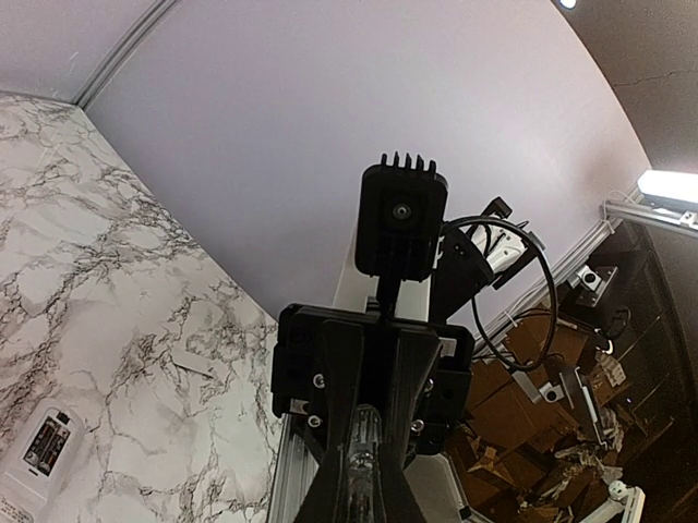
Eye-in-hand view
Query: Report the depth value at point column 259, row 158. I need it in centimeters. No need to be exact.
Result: About 68 cm
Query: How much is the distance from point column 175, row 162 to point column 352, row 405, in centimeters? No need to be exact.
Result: About 71 cm
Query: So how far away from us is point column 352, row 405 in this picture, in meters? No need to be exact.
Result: About 0.12 m
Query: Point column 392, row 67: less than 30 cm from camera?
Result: No
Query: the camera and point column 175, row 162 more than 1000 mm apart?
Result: No
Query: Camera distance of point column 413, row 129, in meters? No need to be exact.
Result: About 0.68 m
